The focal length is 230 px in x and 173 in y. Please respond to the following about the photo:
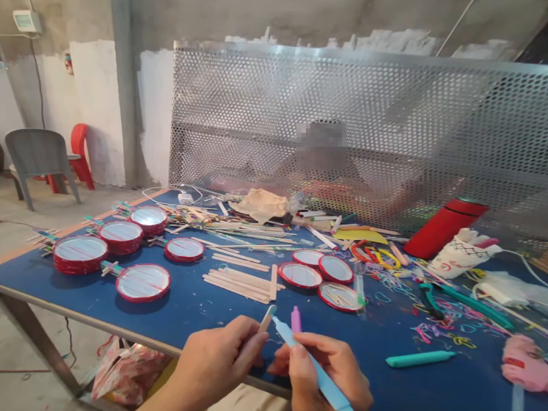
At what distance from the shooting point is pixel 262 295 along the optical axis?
1.148 feet

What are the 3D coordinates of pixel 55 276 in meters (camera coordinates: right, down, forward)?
(-0.325, 0.139, 0.271)

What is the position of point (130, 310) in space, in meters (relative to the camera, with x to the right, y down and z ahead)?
(-0.186, 0.184, 0.256)

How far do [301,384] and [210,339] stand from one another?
0.09m

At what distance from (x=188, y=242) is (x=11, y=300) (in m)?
0.34

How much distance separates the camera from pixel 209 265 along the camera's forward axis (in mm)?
392

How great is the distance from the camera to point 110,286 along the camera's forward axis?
281mm

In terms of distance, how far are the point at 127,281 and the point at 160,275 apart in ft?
0.15

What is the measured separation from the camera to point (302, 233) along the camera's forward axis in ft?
2.05

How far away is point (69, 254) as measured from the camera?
271 mm

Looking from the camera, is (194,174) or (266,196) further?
(194,174)

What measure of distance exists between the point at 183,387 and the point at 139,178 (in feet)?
9.50

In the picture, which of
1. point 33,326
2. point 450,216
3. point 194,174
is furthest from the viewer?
point 194,174

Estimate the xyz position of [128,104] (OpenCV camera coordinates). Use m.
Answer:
(-1.332, -1.230, 2.024)

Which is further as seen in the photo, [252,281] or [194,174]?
[194,174]

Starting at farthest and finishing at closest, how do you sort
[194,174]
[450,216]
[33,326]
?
[194,174] > [450,216] > [33,326]

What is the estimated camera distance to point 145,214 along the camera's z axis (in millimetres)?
432

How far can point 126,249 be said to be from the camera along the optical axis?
35.5 centimetres

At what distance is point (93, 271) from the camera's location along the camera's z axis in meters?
0.30

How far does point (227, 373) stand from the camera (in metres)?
0.19

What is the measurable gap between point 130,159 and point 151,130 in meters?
0.49

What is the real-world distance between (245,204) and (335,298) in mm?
387

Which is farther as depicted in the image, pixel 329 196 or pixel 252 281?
pixel 329 196
